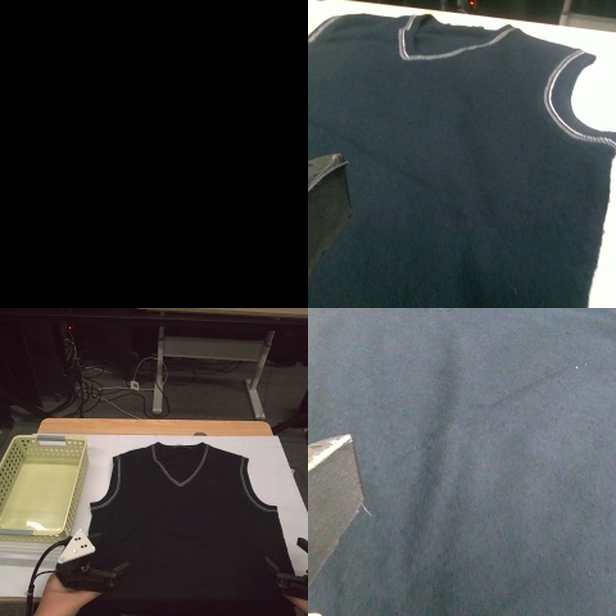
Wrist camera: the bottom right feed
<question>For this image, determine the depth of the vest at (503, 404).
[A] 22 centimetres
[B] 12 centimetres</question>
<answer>A</answer>
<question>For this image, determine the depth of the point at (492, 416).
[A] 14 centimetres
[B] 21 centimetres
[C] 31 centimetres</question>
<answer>B</answer>
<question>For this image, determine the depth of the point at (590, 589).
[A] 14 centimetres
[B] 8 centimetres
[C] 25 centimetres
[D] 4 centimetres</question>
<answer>A</answer>
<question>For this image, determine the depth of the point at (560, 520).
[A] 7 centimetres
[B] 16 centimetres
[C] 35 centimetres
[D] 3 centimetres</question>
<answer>B</answer>
